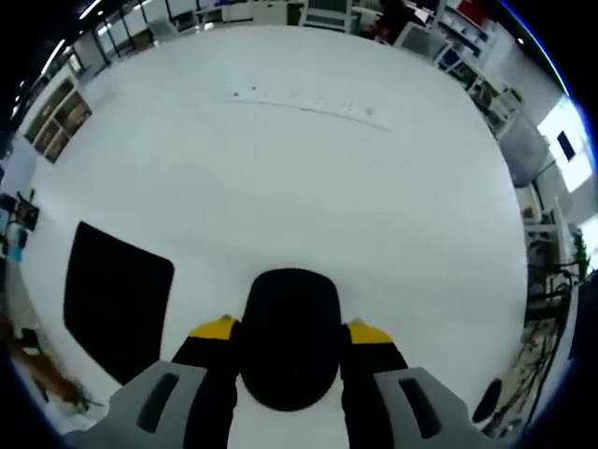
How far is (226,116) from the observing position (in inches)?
10.32

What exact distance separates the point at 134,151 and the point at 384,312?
451mm

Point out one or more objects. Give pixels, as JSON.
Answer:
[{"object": "mouse", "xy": [289, 337]}]

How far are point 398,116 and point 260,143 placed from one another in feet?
0.852

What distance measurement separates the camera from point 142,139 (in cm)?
25.0

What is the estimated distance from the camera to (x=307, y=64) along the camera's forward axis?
0.326 meters

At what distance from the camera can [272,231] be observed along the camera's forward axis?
0.694 ft

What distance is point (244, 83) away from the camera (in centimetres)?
29.3

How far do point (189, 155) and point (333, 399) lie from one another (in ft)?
1.182

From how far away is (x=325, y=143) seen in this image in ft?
0.821

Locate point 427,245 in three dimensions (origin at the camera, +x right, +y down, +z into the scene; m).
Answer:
(0.172, 0.018, 0.215)

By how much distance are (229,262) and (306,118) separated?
0.755 feet

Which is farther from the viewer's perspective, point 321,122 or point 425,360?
point 321,122

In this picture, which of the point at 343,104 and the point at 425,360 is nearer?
the point at 425,360

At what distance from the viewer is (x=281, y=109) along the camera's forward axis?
0.881 ft

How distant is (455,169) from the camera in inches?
10.17

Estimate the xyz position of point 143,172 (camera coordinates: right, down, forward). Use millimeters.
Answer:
(-232, -91, 230)

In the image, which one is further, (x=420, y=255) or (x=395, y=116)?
(x=395, y=116)
